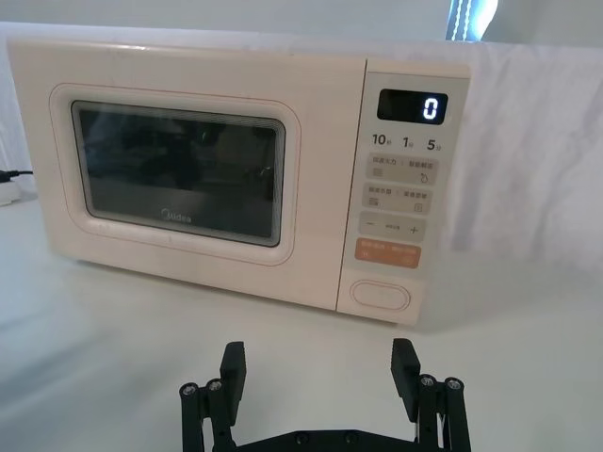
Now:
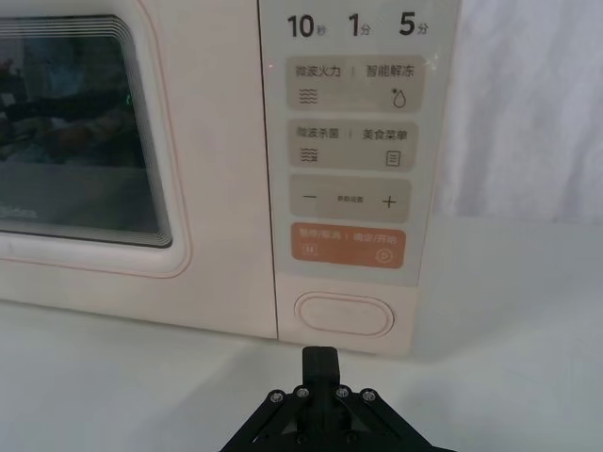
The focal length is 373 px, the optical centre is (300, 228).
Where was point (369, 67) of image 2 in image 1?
[410, 161]
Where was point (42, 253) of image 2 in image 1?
[191, 244]
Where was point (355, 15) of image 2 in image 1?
[406, 138]
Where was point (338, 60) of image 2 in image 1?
[395, 157]
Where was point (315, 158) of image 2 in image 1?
[376, 203]
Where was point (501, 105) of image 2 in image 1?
[487, 173]
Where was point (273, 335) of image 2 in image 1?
[333, 308]
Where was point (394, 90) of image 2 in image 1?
[422, 174]
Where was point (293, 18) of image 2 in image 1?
[375, 135]
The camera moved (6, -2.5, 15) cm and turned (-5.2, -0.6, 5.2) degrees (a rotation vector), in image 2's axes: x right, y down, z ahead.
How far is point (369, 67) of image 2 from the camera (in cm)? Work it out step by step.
In image 1: (410, 161)
Lens distortion: small
Without the rotation = (410, 161) rotated by (5.2, 0.6, -5.2) degrees = (408, 115)
Disparity in y = 115 − 67 = 48 px
Pixels from centre = 115 − 228 = -113 px
Depth = (focal length × move down − pixels from centre × move ahead) / disparity = (373 × (-2.5) − (-113) × 15) / 48 = (-932.5 − (-1695)) / 48 = 762.5 / 48 = 15.9 cm
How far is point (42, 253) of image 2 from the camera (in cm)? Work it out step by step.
In image 1: (191, 244)
Lens distortion: small
Without the rotation = (191, 244) rotated by (5.2, 0.6, -5.2) degrees = (196, 220)
Disparity in x = 196 − 42 = 154 px
Pixels from centre = 196 − 300 = -104 px
Depth = (focal length × move right − pixels from centre × move ahead) / disparity = (373 × 6 − (-104) × 15) / 154 = (2238 − (-1560)) / 154 = 3798 / 154 = 24.7 cm
